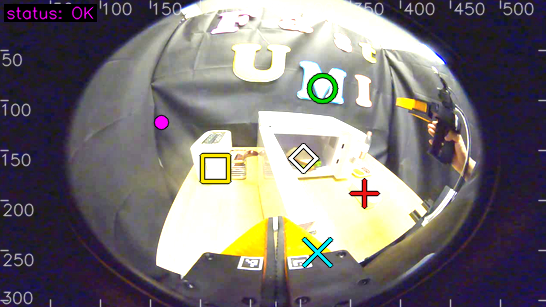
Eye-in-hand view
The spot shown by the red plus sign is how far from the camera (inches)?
17.9
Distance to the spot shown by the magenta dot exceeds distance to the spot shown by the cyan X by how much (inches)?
22.0
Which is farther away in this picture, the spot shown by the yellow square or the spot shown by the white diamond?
spot shown by the white diamond
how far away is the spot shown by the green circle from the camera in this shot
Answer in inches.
31.3
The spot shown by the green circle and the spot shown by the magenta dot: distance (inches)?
42.2
